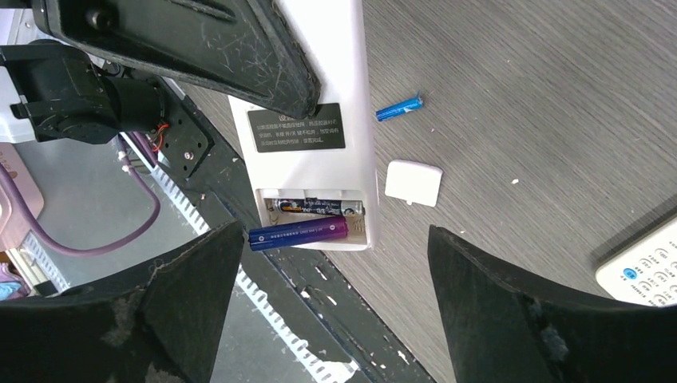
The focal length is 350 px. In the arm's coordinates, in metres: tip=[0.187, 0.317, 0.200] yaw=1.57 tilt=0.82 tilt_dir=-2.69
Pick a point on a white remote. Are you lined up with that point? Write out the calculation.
White remote: at (638, 275)
Going straight down, the gripper lands at: (333, 231)
Offset right in the picture ~ 0.157 m
Offset up in the picture ~ -0.056 m
Picture right, in the arm's axes = (cos(yaw), sin(yaw)) = (cos(1.57), sin(1.57)) = (0.001, 1.000)
Picture up, in the arm's axes = (-sin(yaw), cos(yaw)) = (-1.000, 0.001)
Move = offset right * picture right + offset up * picture up = 0.157 * (0.001, 1.000) + (-0.056) * (-1.000, 0.001) = (0.056, 0.157) m
Goal = tip + move = (0.187, 0.317) + (0.056, 0.157) = (0.243, 0.474) m
Distance to move = sqrt(0.056**2 + 0.157**2) = 0.167 m
Lined up (within 0.02 m)? 0.167 >= 0.02, so no
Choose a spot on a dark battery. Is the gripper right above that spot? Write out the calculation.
Dark battery: at (311, 205)
Going straight down, the gripper lands at: (333, 231)
Offset right in the picture ~ -0.008 m
Offset up in the picture ~ 0.012 m
Picture right, in the arm's axes = (cos(yaw), sin(yaw)) = (cos(1.57), sin(1.57)) = (0.001, 1.000)
Picture up, in the arm's axes = (-sin(yaw), cos(yaw)) = (-1.000, 0.001)
Move = offset right * picture right + offset up * picture up = -0.008 * (0.001, 1.000) + 0.012 * (-1.000, 0.001) = (-0.012, -0.008) m
Goal = tip + move = (0.187, 0.317) + (-0.012, -0.008) = (0.175, 0.309) m
Distance to move = sqrt((-0.012)**2 + (-0.008)**2) = 0.014 m
Lined up (within 0.02 m)? 0.014 < 0.02, so yes
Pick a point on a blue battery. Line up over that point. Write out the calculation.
Blue battery: at (412, 104)
Going straight down, the gripper lands at: (333, 231)
Offset right in the picture ~ -0.011 m (measured parallel to the ground, though from here the point appears right of the landing spot)
Offset up in the picture ~ 0.068 m
Picture right, in the arm's axes = (cos(yaw), sin(yaw)) = (cos(1.57), sin(1.57)) = (0.001, 1.000)
Picture up, in the arm's axes = (-sin(yaw), cos(yaw)) = (-1.000, 0.001)
Move = offset right * picture right + offset up * picture up = -0.011 * (0.001, 1.000) + 0.068 * (-1.000, 0.001) = (-0.068, -0.011) m
Goal = tip + move = (0.187, 0.317) + (-0.068, -0.011) = (0.119, 0.306) m
Distance to move = sqrt((-0.068)**2 + (-0.011)**2) = 0.069 m
Already lined up (within 0.02 m)? 0.069 >= 0.02, so no
